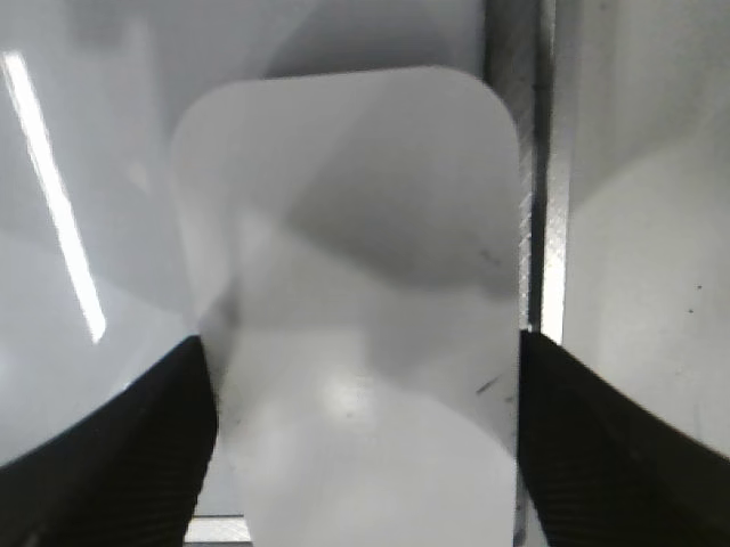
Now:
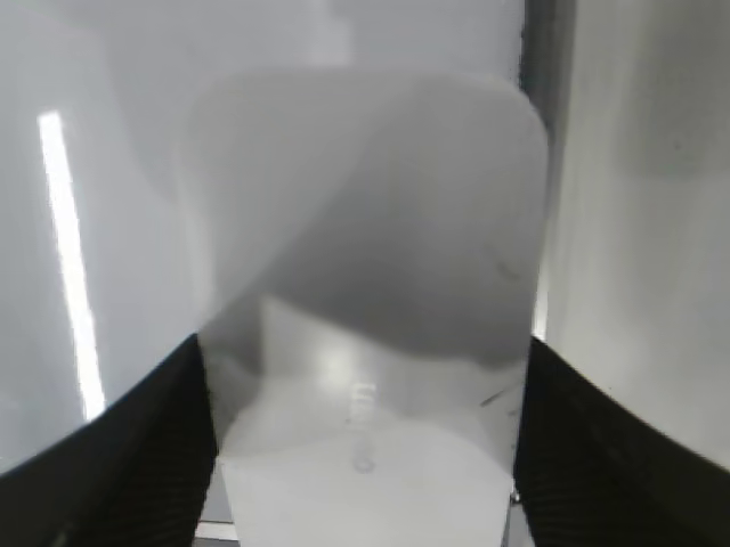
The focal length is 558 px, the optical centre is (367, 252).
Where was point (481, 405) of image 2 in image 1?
moved
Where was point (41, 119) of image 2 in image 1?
out of view
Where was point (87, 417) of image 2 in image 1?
out of view
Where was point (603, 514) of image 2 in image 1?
on the gripper
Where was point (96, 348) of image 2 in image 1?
out of view
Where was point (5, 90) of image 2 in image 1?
out of view
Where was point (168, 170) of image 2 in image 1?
out of view
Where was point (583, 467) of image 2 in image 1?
on the gripper
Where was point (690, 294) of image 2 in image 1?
out of view
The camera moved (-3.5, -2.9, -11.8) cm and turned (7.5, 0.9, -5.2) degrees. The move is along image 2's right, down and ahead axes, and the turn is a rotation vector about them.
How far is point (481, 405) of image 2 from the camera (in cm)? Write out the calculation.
In image 1: it moved, so can't triangulate
Depth by eye: about 10.7 cm
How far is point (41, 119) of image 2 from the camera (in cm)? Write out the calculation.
In image 1: out of view, so can't triangulate
Depth by eye: about 23.0 cm
